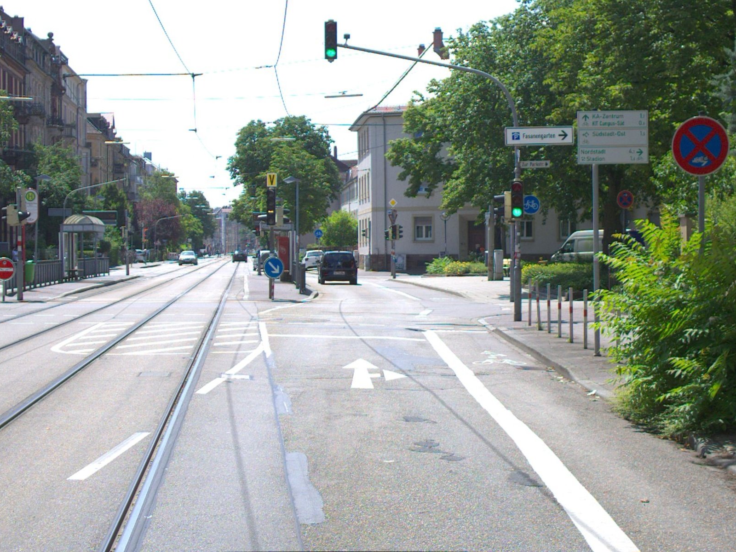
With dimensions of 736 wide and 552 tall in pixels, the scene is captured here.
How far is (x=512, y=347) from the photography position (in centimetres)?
2630

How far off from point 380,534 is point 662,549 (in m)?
1.52

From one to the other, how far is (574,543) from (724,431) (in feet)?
17.0

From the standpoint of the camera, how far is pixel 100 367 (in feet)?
65.6

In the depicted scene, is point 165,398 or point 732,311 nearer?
point 732,311

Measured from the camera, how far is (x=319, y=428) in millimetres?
13607

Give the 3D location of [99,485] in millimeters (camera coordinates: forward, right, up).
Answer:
(9980, -1707, -1324)

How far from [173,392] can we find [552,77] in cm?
3672

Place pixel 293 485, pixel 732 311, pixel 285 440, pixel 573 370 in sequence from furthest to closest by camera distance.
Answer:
1. pixel 573 370
2. pixel 732 311
3. pixel 285 440
4. pixel 293 485

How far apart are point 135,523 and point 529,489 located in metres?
2.87

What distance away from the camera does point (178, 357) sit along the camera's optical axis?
21.8m

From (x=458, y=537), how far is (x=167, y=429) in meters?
5.09

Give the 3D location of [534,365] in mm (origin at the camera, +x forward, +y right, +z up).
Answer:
(22367, 2363, -1259)

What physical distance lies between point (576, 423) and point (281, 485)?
517 centimetres

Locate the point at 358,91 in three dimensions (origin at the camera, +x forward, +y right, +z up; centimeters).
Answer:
(6913, -44, 805)

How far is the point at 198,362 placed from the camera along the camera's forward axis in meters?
20.8

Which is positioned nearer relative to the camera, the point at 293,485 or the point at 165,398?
the point at 293,485

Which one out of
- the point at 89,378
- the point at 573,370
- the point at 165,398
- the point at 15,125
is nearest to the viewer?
the point at 165,398

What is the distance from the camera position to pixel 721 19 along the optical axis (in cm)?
3981

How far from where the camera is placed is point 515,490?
10.4 meters

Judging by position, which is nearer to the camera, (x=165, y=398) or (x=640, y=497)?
(x=640, y=497)

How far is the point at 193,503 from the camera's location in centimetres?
941

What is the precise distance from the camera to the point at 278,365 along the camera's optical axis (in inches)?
819
